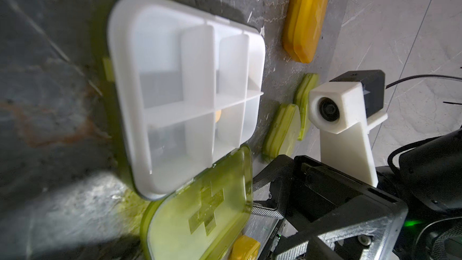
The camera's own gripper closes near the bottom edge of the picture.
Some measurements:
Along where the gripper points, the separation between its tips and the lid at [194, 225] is 1.8 cm.
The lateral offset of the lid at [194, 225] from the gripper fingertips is 2.2 cm left.
